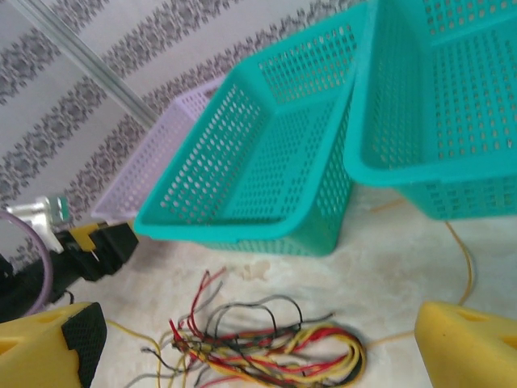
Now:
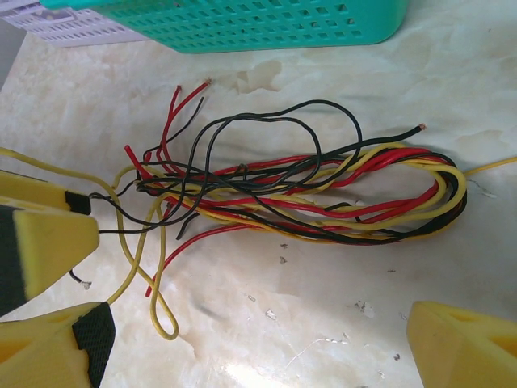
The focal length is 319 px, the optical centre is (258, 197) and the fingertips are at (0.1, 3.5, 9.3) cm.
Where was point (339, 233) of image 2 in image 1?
[293, 383]
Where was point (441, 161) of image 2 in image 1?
[350, 337]
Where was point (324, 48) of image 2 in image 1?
[294, 256]
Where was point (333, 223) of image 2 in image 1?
[289, 377]
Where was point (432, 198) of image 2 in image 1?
[343, 361]
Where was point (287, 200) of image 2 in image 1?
[261, 360]
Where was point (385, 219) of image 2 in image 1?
[316, 374]
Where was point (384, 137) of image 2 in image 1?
[313, 320]
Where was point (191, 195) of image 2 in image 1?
[204, 353]
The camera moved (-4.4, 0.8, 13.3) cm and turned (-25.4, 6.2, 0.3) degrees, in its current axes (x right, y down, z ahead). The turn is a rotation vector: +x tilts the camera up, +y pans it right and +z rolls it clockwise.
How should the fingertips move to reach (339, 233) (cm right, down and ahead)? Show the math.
Same point in image 1: (293, 383)
Lens distortion: small
With the camera's turn undone = (293, 383) rotated by (25.4, -6.2, -0.3) degrees = (256, 223)
Shift in x = 256 − 339 = -83 px
Pixels from centre = 256 − 258 = -2 px
Depth = (focal length × move right − pixels from centre × move ahead) / shift = (319 × (-4.4) − (-2) × 13.3) / (-83) = (-1403.6 − (-26.6)) / (-83) = -1377 / (-83) = 16.6 cm
Right of the camera = (x − centre x) × depth / focal length = (339 − 258) × 16.6 / 319 = 4.2 cm
Down from the camera = (y − centre y) × depth / focal length = (233 − 197) × 16.6 / 319 = 1.9 cm
From the fingertips = (right, down, depth) − fingertips = (4.2, 1.9, 16.6) − (0.1, 3.5, 9.3) = (4.1, -1.6, 7.3) cm
Between the fingers? no
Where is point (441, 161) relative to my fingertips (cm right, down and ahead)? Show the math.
Same point in image 1: (350, 337)
Lens distortion: small
With the camera's turn undone = (350, 337) rotated by (25.4, -6.2, -0.3) degrees = (307, 186)
Shift in x = 307 − 441 = -134 px
Pixels from centre = 307 − 258 = 49 px
Depth = (focal length × move right − pixels from centre × move ahead) / shift = (319 × (-4.4) − 49 × 13.3) / (-134) = (-1403.6 − 651.7) / (-134) = -2055.3 / (-134) = 15.3 cm
Right of the camera = (x − centre x) × depth / focal length = (441 − 258) × 15.3 / 319 = 8.8 cm
Down from the camera = (y − centre y) × depth / focal length = (161 − 197) × 15.3 / 319 = -1.7 cm
From the fingertips = (right, down, depth) − fingertips = (8.8, -1.7, 15.3) − (0.1, 3.5, 9.3) = (8.7, -5.2, 6.0) cm
Between the fingers? no
